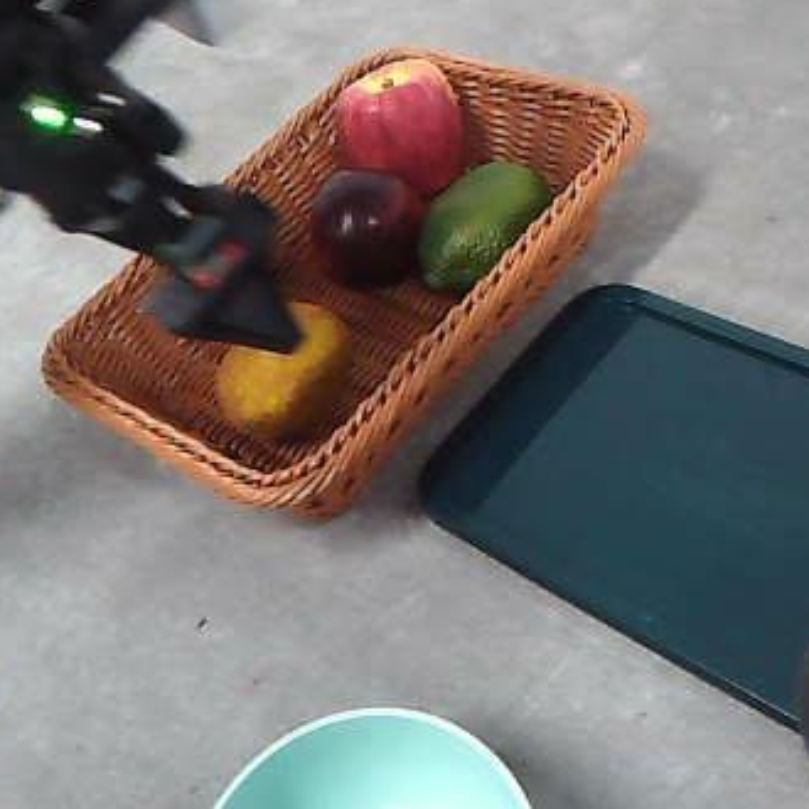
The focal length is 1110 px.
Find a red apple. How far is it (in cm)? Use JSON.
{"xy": [402, 124], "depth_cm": 58.2}
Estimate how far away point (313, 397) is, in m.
0.52
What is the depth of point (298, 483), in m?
0.45
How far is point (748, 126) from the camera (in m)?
0.62
